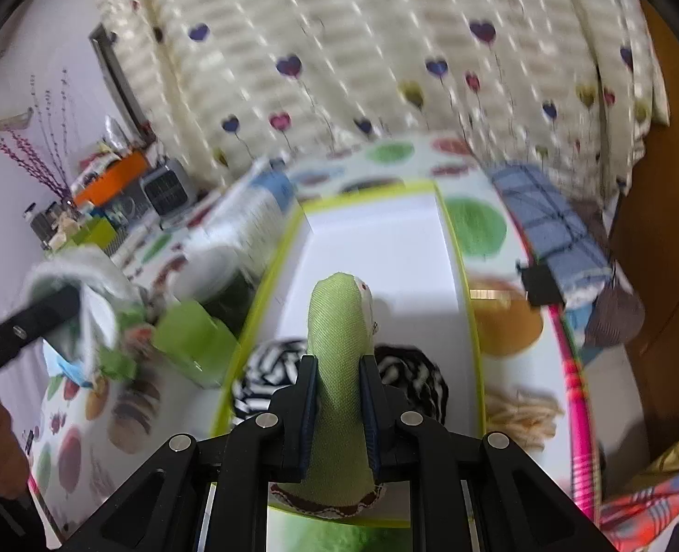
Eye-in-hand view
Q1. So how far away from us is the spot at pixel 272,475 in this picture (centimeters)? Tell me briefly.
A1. The distance from the camera to the spot at pixel 272,475 is 6.2 cm.

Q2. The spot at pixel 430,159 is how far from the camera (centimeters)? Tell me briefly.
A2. The distance between the lens and the spot at pixel 430,159 is 38.3 cm.

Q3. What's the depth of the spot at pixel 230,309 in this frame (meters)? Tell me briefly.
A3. From the lens, the spot at pixel 230,309 is about 0.233 m away.

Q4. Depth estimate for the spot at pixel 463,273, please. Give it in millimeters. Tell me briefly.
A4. The estimated depth of the spot at pixel 463,273 from the camera is 174 mm.

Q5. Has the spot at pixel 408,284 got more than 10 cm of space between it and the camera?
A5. yes

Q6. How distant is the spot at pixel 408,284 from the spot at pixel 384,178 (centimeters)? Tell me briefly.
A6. distance from the spot at pixel 384,178 to the spot at pixel 408,284 is roughly 20.7 cm

